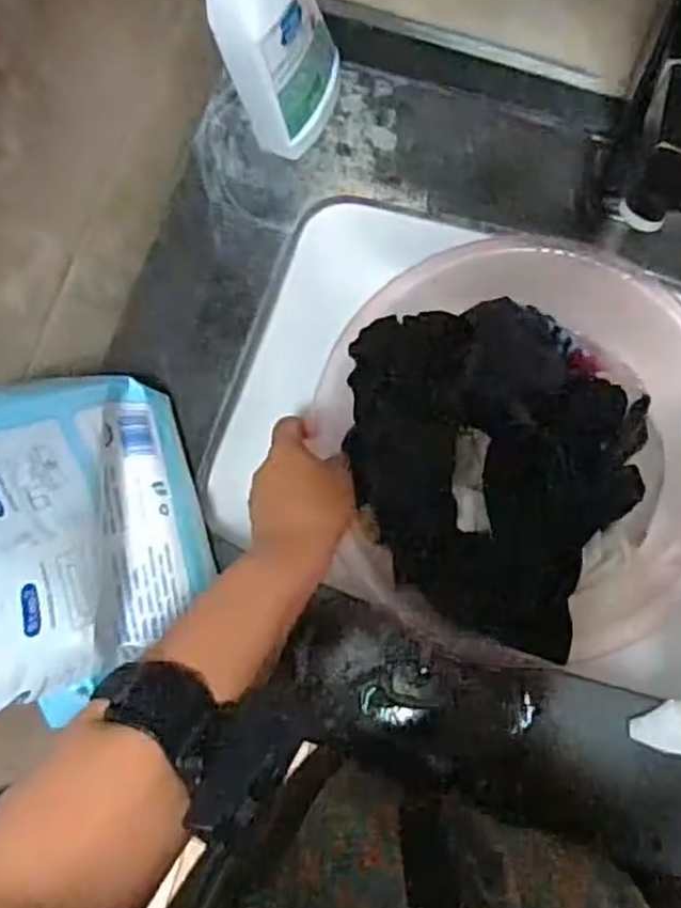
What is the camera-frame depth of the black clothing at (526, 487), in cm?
60.2
